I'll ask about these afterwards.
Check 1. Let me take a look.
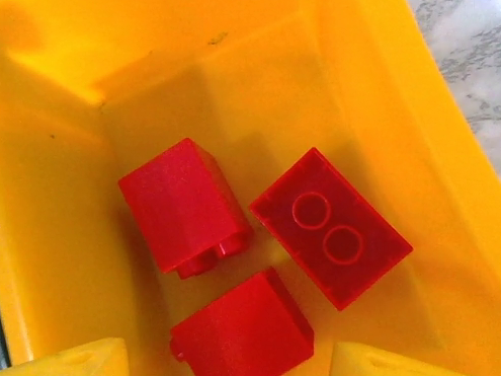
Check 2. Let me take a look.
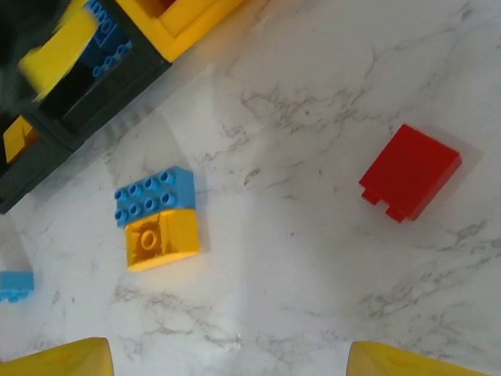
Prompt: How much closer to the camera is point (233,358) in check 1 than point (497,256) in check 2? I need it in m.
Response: 0.058 meters

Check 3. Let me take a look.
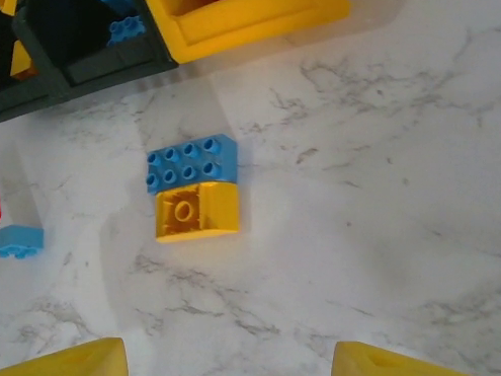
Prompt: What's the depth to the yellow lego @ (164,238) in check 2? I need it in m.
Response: 0.266 meters

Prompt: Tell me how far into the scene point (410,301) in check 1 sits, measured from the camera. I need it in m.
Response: 0.150 meters

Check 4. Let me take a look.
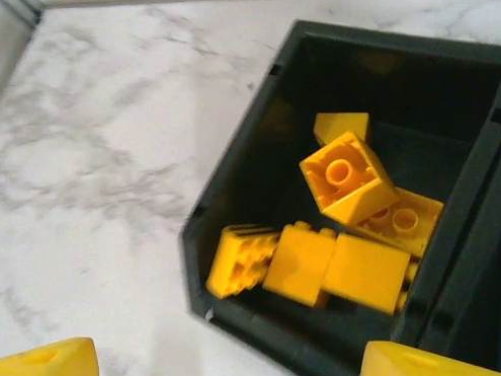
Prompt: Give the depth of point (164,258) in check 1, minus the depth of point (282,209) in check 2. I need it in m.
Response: -0.113 meters

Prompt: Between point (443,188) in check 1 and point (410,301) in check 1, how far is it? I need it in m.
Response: 0.078 meters

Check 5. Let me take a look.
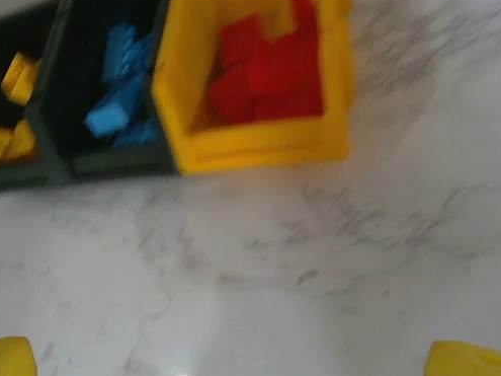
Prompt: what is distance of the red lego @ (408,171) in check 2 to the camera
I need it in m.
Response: 0.202 meters

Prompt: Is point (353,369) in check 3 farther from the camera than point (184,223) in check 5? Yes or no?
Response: no

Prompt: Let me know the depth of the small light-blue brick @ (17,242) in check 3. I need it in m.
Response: 0.332 meters

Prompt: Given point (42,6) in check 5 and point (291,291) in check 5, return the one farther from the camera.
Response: point (42,6) in check 5

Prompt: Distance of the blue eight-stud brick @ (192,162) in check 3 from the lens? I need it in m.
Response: 0.264 meters

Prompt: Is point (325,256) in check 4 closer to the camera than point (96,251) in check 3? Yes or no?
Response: yes

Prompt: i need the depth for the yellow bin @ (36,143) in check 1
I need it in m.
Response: 0.126 meters

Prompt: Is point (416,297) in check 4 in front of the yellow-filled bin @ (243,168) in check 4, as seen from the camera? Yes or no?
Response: yes

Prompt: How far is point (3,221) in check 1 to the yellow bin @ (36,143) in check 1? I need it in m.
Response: 0.033 meters

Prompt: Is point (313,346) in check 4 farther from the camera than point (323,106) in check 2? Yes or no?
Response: no

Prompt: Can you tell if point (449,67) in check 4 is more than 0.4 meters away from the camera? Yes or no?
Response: no

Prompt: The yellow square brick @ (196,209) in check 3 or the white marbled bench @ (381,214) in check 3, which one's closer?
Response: the white marbled bench

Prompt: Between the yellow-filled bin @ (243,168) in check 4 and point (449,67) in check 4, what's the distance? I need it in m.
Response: 0.111 meters

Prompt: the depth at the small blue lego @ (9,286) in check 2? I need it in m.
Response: 0.352 meters

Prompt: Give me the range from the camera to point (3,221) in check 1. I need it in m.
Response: 0.103 meters

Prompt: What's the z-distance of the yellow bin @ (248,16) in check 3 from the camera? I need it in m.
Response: 0.246 meters

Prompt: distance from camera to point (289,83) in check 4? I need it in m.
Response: 0.231 meters

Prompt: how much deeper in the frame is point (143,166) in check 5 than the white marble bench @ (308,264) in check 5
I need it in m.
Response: 0.045 meters

